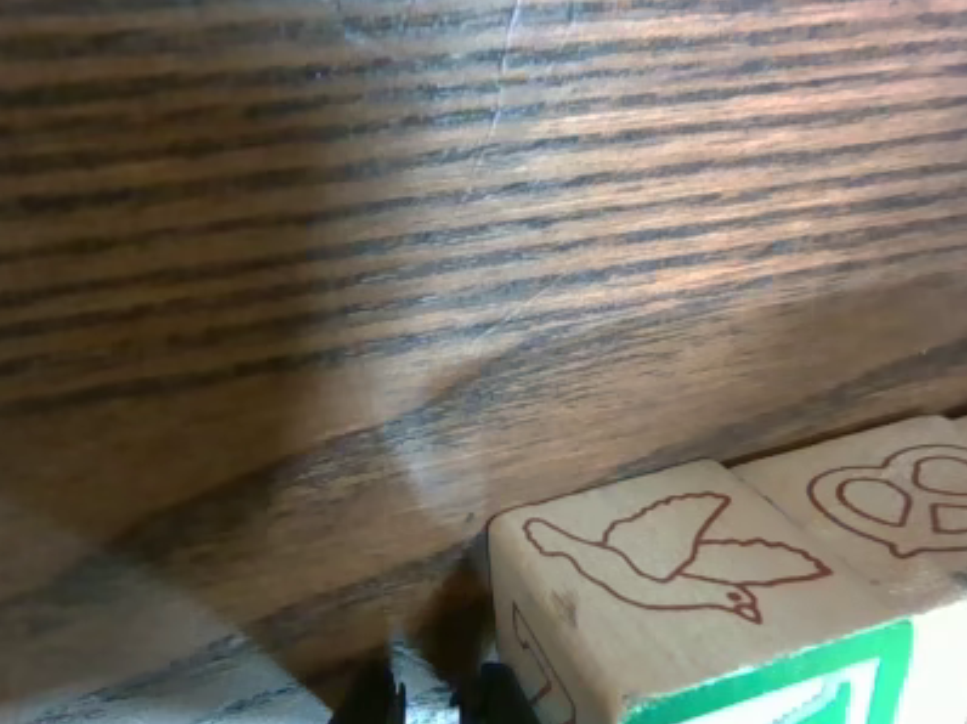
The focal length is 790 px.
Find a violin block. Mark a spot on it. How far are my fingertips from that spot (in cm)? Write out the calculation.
Where the fingertips would meet: at (419, 706), depth ≈ 9.5 cm
Violin block: at (705, 654), depth ≈ 6.9 cm
Ahead = object depth − fingertip depth = 6.9 − 9.5 = -2.6 cm
Right of the fingertips ≈ 2.5 cm
Down from the fingertips ≈ -1.4 cm
Straight-line distance = √(ahead² + right² + down²) = √((-2.6)² + 2.5² + (-1.4)²) = 3.9 cm
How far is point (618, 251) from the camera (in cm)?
7.9
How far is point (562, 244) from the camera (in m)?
0.077
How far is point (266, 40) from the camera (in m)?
0.063
